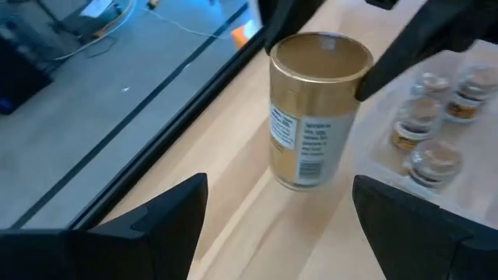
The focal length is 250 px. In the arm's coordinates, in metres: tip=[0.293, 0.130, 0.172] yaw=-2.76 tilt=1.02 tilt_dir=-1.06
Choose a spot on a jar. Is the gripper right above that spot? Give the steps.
Jar: at (315, 109)
Going straight down, the gripper lands at: (299, 269)
Error right in the picture ≈ 0.025 m
Error up in the picture ≈ 0.049 m
Picture right, in the arm's axes = (cos(yaw), sin(yaw)) = (cos(-2.76), sin(-2.76)) = (-0.928, -0.372)
Picture up, in the arm's axes = (-sin(yaw), cos(yaw)) = (0.372, -0.928)
Move = error right × picture right + error up × picture up = 0.025 × (-0.928, -0.372) + 0.049 × (0.372, -0.928) = (-0.005, -0.055) m
Goal = tip + move = (0.293, 0.130) + (-0.005, -0.055) = (0.288, 0.075) m
Distance to move = √((-0.005)² + (-0.055)²) = 0.055 m
Lined up (within 0.02 m)? 0.055 ≥ 0.02, so no
